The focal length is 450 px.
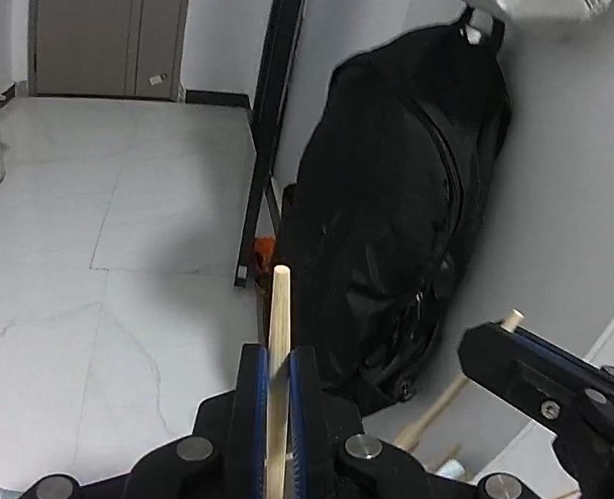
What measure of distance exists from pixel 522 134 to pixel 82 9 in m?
2.258

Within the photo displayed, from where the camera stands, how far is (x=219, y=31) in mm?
2085

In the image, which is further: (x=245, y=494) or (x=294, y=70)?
(x=294, y=70)

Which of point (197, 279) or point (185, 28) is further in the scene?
point (185, 28)

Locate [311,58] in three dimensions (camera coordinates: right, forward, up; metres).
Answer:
(0.016, 1.106, 0.499)

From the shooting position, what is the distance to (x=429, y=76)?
1.231ft

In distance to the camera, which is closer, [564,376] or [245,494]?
[245,494]

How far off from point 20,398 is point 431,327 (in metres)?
0.775

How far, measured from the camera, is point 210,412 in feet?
0.290

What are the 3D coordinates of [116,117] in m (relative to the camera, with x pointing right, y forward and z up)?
(-0.894, 1.931, 0.631)

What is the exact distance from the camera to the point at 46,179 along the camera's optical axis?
138.6cm

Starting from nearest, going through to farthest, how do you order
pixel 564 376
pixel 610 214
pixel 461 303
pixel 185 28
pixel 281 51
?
pixel 564 376
pixel 610 214
pixel 461 303
pixel 281 51
pixel 185 28

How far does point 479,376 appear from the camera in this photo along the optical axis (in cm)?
12.8

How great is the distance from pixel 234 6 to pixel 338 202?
78.29 inches

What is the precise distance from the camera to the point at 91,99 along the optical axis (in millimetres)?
2083

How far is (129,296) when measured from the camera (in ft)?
3.405

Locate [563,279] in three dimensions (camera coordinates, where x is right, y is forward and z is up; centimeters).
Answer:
(21.5, 33.3, -2.4)

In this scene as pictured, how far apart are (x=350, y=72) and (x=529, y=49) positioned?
0.188m

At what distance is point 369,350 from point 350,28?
2.259ft

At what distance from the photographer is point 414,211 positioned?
36.1 cm

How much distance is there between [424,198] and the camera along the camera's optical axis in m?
0.356

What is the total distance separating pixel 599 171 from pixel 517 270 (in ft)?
0.426

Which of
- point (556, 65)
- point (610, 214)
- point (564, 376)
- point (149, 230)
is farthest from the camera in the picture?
point (149, 230)
